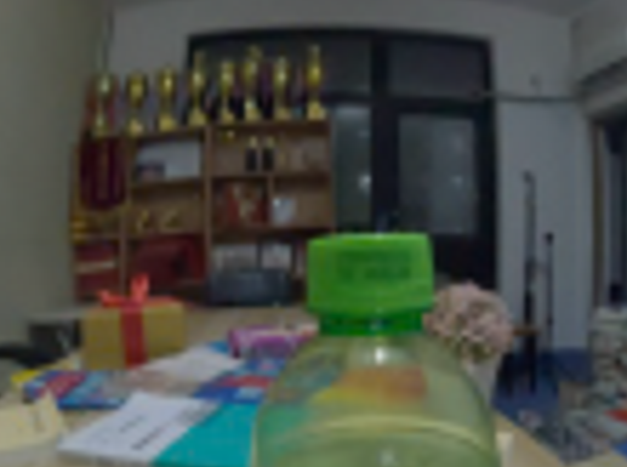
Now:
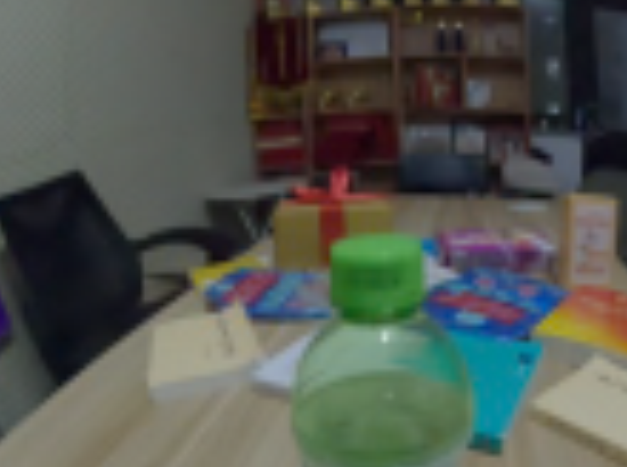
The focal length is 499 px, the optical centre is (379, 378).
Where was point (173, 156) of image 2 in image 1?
out of view
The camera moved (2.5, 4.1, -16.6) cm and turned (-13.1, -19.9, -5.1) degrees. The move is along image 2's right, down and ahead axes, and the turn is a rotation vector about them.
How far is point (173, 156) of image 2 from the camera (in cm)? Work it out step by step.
Same point in image 1: out of view, so can't triangulate
Depth by eye ≈ 247.1 cm
